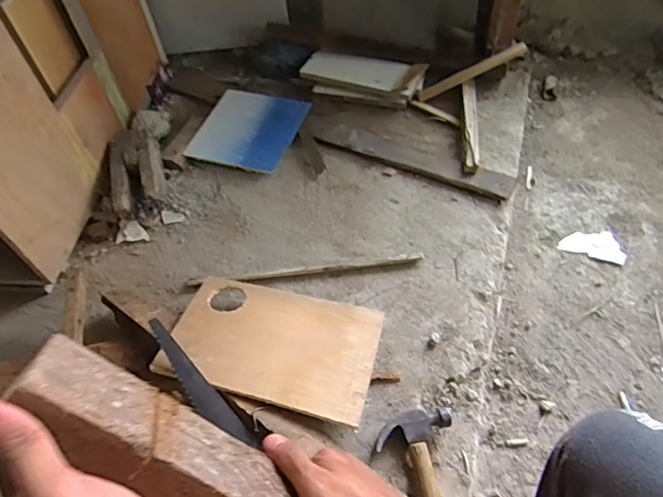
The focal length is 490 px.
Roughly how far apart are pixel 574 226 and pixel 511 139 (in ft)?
0.841

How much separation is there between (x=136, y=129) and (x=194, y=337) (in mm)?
547

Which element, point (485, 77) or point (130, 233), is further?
point (485, 77)

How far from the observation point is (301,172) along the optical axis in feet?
3.663

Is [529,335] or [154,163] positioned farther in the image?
[154,163]

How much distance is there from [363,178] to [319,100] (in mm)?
277

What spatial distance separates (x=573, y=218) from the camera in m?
1.041

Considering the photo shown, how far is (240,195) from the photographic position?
109.6 centimetres

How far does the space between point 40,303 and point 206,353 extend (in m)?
0.398

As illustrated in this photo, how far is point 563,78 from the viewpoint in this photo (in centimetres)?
132.3

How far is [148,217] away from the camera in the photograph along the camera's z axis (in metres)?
1.058

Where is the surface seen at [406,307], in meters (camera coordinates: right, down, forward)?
(0.136, 0.109, 0.887)

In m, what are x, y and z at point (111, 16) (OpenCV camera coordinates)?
(-0.490, -0.516, 1.163)

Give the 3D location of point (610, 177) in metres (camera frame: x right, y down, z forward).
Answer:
(0.635, -0.159, 1.106)

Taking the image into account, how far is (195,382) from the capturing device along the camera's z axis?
2.418 ft

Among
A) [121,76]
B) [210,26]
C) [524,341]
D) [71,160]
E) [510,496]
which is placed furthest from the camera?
[210,26]

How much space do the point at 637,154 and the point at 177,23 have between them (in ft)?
3.923

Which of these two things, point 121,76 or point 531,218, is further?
point 121,76

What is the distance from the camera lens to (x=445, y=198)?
1045mm

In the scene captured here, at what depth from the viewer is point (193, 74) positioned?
1367 mm

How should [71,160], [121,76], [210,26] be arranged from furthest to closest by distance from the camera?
1. [210,26]
2. [121,76]
3. [71,160]

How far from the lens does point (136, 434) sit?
247 mm

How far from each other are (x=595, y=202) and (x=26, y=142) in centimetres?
111.7
